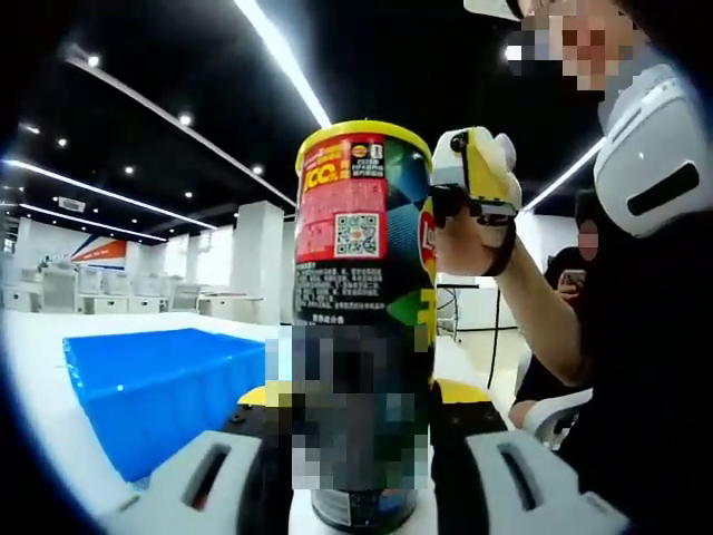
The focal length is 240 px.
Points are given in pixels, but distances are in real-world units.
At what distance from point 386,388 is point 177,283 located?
2809mm

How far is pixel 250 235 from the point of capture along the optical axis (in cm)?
421.2

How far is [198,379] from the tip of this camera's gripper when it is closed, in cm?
14.0

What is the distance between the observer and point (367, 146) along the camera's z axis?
0.087m

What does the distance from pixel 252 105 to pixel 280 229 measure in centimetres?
286.8

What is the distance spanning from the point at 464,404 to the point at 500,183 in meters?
0.189

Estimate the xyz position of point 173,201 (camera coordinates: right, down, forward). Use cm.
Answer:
(-414.2, -150.9, 365.1)

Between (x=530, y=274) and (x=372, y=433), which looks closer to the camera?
(x=372, y=433)

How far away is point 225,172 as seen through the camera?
3.202 metres

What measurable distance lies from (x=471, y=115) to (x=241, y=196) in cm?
427.4

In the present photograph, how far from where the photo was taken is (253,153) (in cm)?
289.3

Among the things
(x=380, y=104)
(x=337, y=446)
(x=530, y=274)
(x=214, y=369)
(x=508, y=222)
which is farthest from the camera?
(x=380, y=104)

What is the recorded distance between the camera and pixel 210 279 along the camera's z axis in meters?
4.704

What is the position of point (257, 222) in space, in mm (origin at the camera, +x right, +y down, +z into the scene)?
(-2102, -956, 4212)

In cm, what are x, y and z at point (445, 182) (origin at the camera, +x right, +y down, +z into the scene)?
(7.7, -8.5, 20.5)

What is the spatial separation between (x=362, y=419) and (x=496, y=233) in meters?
0.207

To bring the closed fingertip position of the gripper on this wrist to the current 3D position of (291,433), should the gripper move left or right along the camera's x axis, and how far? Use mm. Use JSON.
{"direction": "left", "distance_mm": 24}

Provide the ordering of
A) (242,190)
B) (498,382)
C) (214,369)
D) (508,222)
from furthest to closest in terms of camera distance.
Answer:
1. (242,190)
2. (498,382)
3. (508,222)
4. (214,369)

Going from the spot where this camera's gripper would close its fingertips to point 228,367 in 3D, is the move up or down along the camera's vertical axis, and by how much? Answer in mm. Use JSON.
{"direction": "down", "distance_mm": 40}

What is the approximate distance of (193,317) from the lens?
2.688ft

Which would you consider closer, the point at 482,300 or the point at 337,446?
the point at 337,446

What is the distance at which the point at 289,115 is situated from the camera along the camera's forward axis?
7.406 feet

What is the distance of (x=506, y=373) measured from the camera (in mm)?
1923

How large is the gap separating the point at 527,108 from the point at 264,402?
312.3cm

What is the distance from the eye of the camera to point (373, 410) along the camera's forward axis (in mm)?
74

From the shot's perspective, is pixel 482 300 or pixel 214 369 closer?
pixel 214 369

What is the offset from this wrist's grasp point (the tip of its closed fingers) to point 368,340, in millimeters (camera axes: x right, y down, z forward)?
(4, -27, -46)
